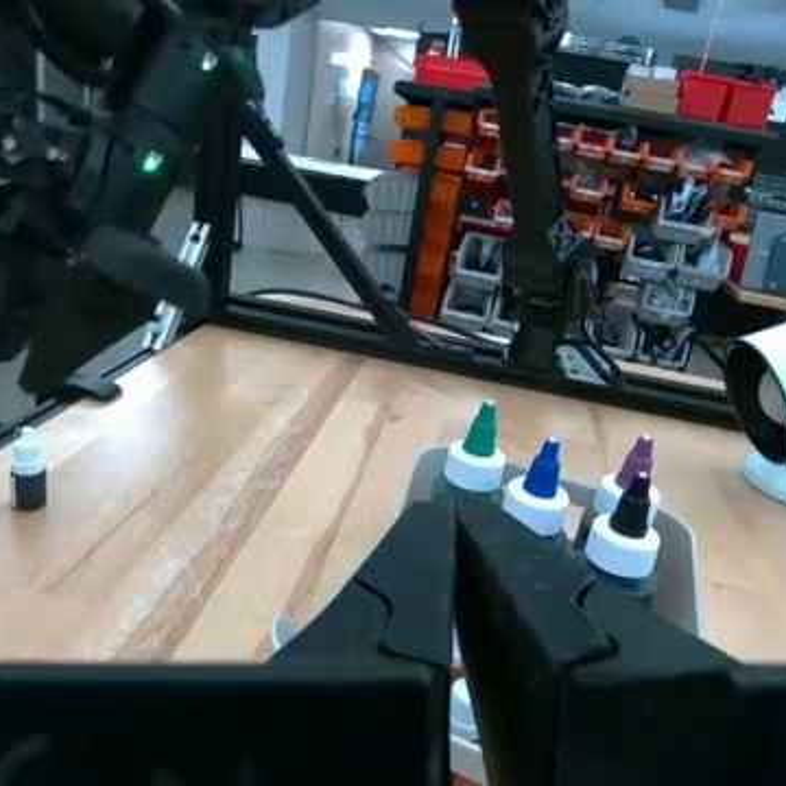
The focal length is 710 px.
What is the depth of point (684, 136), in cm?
208.4
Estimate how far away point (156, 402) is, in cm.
56.6
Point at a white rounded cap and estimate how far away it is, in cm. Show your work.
Position in the image: (623, 555)
Edges: (588, 538), (656, 559)
Apparent size = sqrt((656 - 588)^2 + (559 - 538)^2) = 71 px
True size: about 2.7 cm
Depth = focal length * true size / apparent size = 710 * 2.7 / 71 = 27.0 cm
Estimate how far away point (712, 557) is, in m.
0.475
